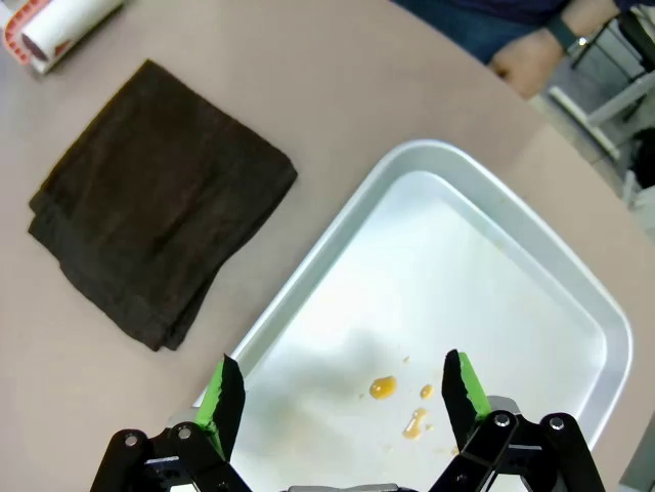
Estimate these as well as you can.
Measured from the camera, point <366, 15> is thirty centimetres away.
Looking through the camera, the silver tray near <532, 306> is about twenty-seven centimetres away.
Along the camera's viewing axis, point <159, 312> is twenty-three centimetres out.
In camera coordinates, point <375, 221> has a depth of twenty-six centimetres.
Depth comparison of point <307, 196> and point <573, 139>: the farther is point <573, 139>.
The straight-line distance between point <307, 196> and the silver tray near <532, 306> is twenty centimetres.
